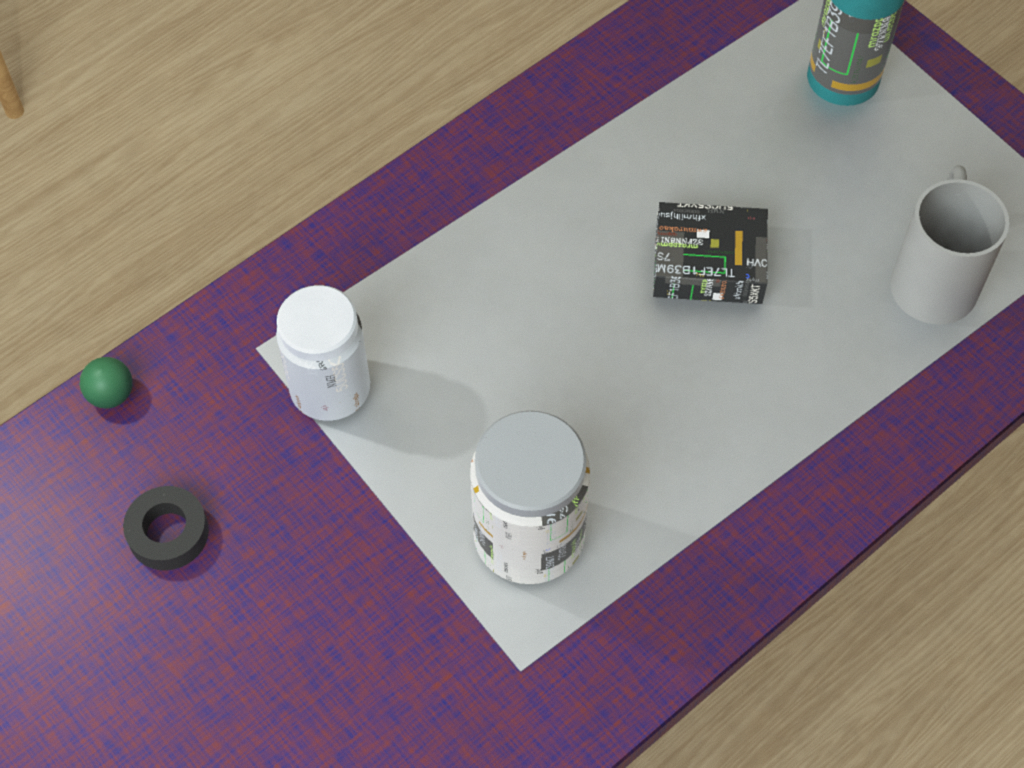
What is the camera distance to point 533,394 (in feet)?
4.328

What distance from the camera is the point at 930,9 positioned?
8.783 feet

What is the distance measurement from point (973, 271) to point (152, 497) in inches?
24.99

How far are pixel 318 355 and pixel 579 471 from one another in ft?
0.699

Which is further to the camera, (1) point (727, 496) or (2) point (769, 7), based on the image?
(2) point (769, 7)

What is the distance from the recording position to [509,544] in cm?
118.1

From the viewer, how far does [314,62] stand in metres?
2.628

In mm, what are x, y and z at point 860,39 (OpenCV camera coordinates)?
(281, -278, 1379)

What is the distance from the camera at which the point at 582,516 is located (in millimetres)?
1187

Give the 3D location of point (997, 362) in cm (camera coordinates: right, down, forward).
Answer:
(37.9, -1.7, 133.4)

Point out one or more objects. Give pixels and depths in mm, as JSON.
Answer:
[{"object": "box", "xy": [711, 253], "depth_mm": 1344}]

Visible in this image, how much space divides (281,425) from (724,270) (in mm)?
365

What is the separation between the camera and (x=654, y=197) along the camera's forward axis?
140.8cm

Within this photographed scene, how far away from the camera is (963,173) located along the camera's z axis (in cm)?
131.6

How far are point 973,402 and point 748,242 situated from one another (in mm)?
213

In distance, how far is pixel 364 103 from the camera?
2.590 metres

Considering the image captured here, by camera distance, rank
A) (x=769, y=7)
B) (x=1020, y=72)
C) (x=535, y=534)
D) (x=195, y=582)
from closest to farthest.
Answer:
(x=535, y=534)
(x=195, y=582)
(x=769, y=7)
(x=1020, y=72)

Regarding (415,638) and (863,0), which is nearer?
(415,638)
